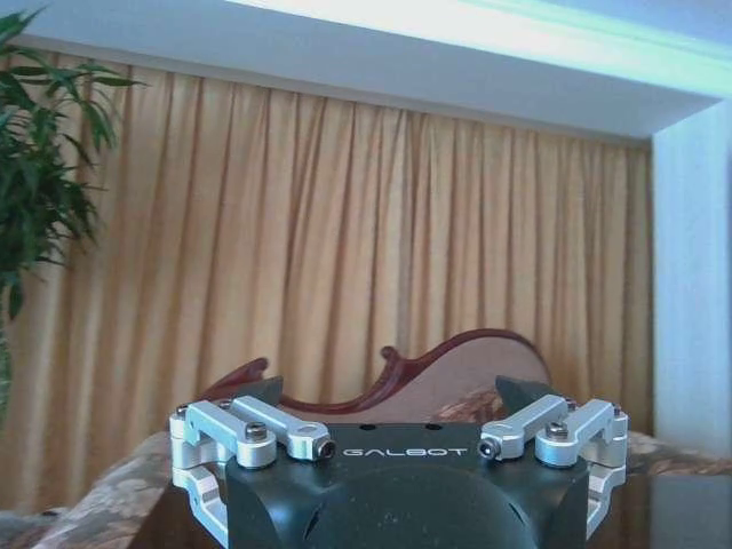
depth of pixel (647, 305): 116 inches.
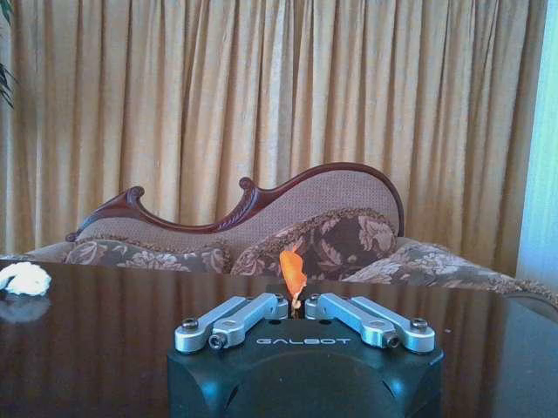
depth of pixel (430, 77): 88 inches.
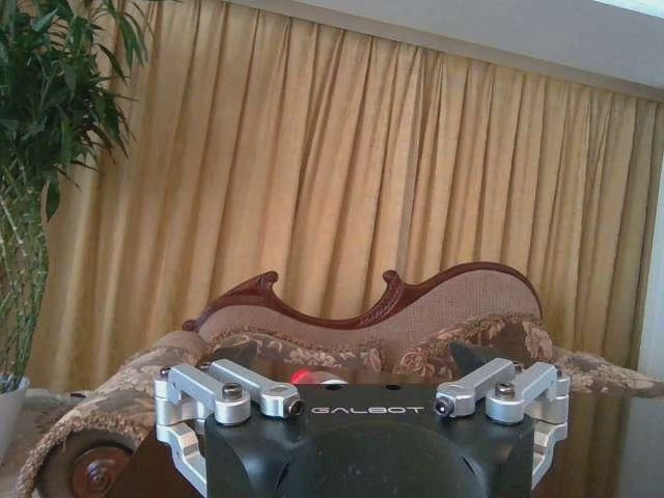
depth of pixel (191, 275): 91 inches.
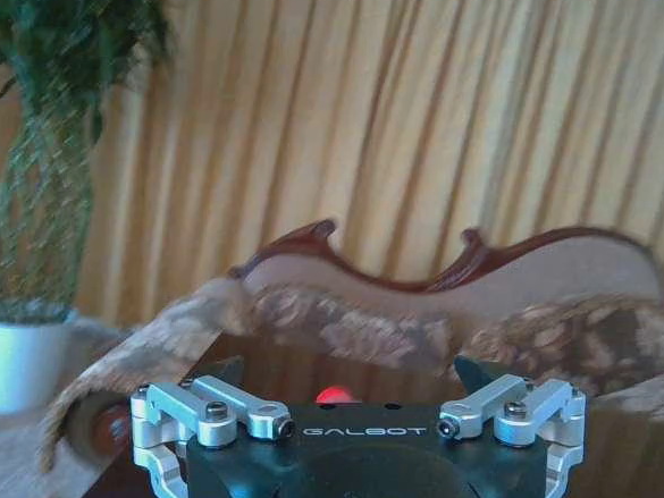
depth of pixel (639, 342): 58 inches.
